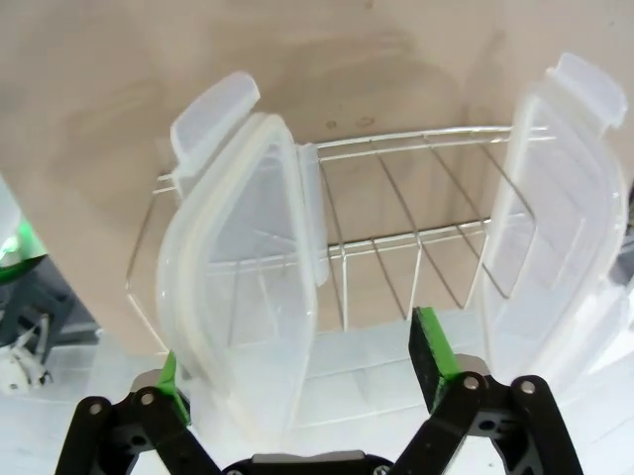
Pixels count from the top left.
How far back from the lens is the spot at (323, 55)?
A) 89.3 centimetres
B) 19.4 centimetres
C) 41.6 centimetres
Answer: B
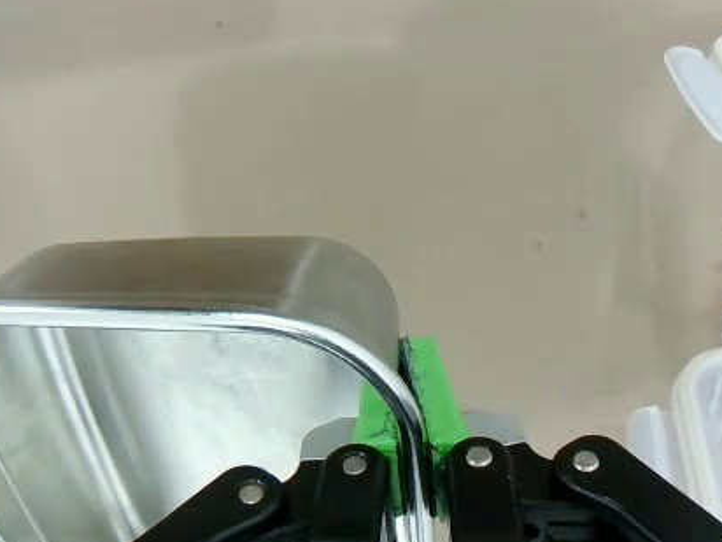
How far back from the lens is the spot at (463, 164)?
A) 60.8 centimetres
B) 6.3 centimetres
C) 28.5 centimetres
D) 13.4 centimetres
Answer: C
